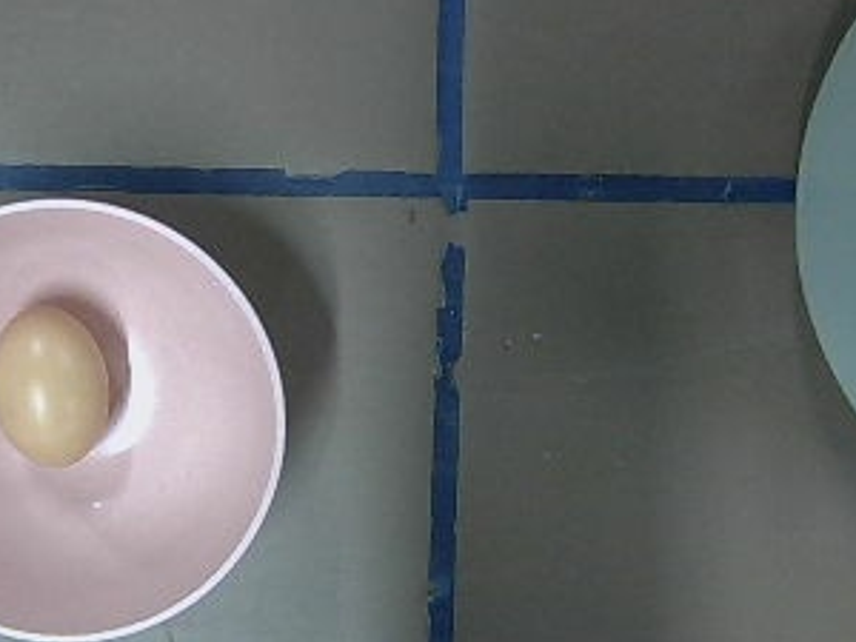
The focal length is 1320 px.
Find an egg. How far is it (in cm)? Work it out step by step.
Position in the image: (52, 406)
Edges: (51, 306), (51, 466)
Size in the image = 466 - 306 = 160 px
True size ~ 5.8 cm
Depth = focal length * true size / size in the image = 1320 * 5.8 / 160 = 47.9 cm
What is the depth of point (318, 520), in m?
0.51
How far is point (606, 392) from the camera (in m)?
0.51
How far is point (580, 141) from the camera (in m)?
0.50
